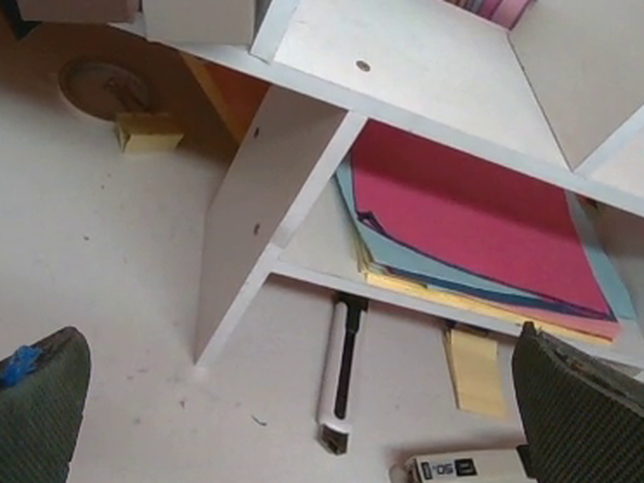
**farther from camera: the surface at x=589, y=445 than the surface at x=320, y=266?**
No

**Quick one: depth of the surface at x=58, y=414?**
12.9 cm

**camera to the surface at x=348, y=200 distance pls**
46.1 cm

